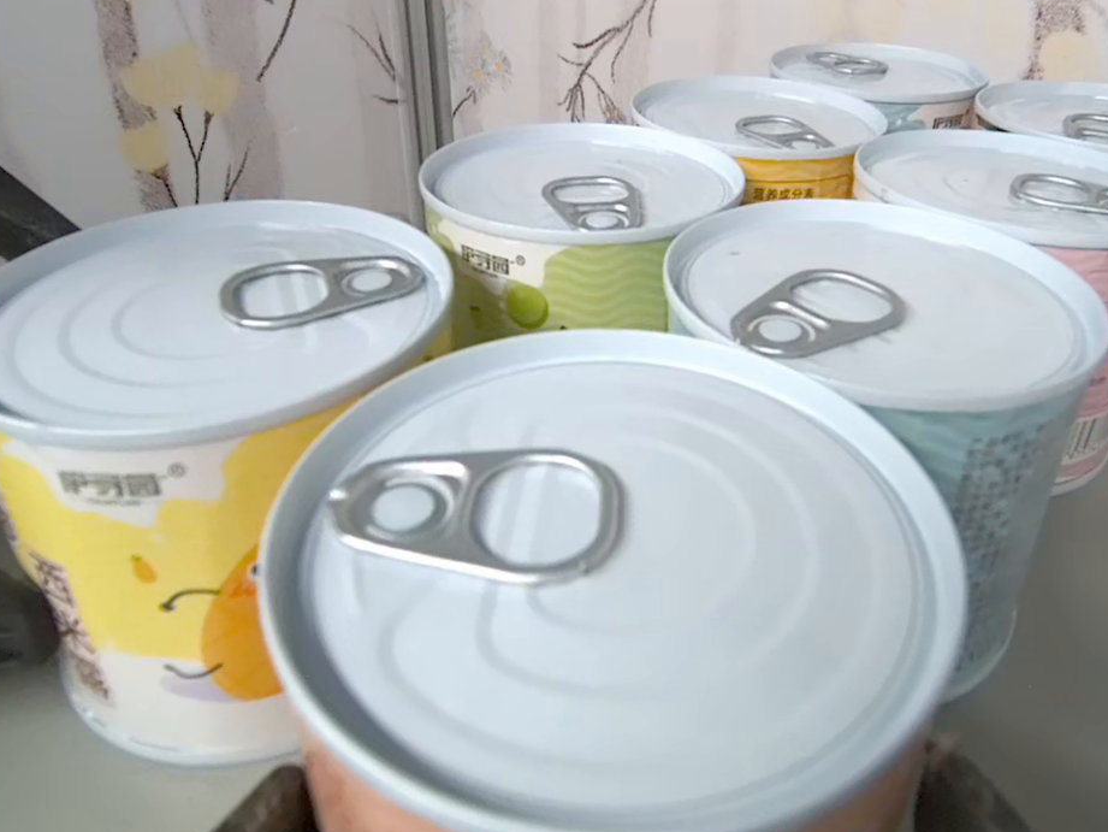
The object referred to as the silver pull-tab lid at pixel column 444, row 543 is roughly 33 millimetres long.
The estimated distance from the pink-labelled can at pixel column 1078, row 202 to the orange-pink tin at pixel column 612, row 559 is 154 millimetres.
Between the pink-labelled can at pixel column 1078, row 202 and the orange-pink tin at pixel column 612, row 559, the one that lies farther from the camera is the pink-labelled can.
